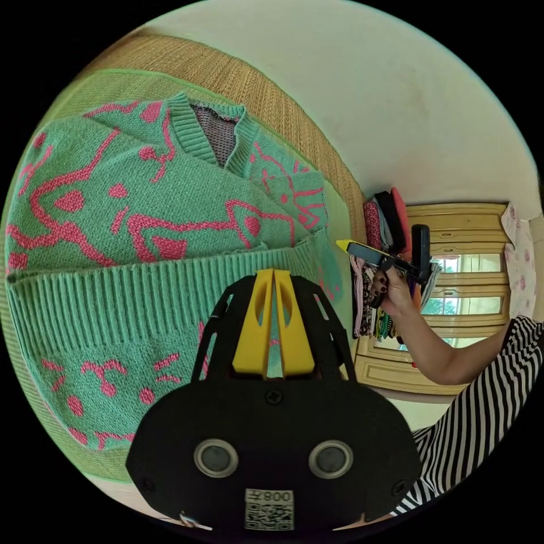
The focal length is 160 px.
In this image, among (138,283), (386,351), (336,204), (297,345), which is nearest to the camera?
(297,345)

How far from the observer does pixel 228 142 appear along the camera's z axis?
0.21 m

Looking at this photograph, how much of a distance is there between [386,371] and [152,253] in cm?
209.1

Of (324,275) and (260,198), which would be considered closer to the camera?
(260,198)

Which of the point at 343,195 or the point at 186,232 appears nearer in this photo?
the point at 186,232

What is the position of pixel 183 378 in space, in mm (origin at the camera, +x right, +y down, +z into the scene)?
(-109, 121, 148)

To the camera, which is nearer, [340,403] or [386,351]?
[340,403]

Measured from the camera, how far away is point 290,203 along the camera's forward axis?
31.6 cm

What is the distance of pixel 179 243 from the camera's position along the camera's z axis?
0.16 m

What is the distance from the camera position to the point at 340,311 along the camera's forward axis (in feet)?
1.90

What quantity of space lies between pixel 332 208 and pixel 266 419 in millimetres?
629

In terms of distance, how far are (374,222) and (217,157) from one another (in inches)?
43.37

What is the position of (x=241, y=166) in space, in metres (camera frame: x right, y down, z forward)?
(-0.058, -0.190, 0.235)

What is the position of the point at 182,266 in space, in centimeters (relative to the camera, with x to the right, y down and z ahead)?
(-9.8, -1.0, 15.1)

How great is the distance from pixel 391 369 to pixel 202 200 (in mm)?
2063

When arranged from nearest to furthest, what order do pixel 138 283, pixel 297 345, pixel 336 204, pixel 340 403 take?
pixel 340 403
pixel 297 345
pixel 138 283
pixel 336 204

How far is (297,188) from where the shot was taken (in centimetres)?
33.4

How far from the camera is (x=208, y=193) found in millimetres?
175

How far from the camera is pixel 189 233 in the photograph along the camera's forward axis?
0.16 m

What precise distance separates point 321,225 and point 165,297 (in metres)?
0.39

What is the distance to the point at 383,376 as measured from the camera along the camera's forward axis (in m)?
1.33

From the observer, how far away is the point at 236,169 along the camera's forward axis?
0.23 m

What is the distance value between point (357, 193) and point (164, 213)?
1123mm
